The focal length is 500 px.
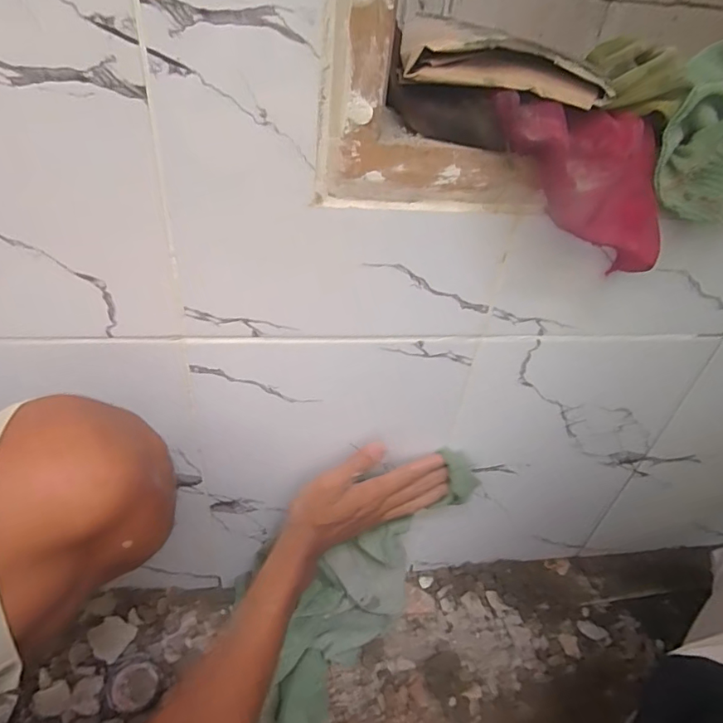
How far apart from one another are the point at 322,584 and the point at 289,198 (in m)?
0.468

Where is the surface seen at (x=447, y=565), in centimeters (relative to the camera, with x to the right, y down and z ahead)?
(11.9, 28.4, 69.4)

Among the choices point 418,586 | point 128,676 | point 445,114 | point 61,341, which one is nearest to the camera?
point 445,114

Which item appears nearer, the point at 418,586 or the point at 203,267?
the point at 203,267

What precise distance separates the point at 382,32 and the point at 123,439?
28.6 cm

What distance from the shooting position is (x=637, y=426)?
56.4 centimetres

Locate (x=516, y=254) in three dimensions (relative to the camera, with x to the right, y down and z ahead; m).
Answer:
(0.123, -0.085, 0.397)

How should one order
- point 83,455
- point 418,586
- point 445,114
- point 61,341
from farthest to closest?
1. point 418,586
2. point 61,341
3. point 445,114
4. point 83,455

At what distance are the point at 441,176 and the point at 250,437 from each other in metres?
0.293

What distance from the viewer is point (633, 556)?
0.758 meters

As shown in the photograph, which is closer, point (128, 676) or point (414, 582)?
point (128, 676)

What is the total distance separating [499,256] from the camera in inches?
15.61

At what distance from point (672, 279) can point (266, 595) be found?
0.443 m

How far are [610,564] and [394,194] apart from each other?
66.5 cm

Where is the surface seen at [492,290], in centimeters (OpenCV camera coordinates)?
(10.9, -5.9, 41.7)

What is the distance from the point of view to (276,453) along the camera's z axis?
0.503 metres

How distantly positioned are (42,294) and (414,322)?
0.282m

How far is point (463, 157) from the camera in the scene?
0.347m

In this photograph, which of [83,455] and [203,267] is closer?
[83,455]

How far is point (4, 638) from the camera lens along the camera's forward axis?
0.916 ft

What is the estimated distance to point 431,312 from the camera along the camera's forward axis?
1.376 ft

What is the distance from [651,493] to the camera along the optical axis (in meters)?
0.669

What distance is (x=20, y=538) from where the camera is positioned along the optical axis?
25.9cm
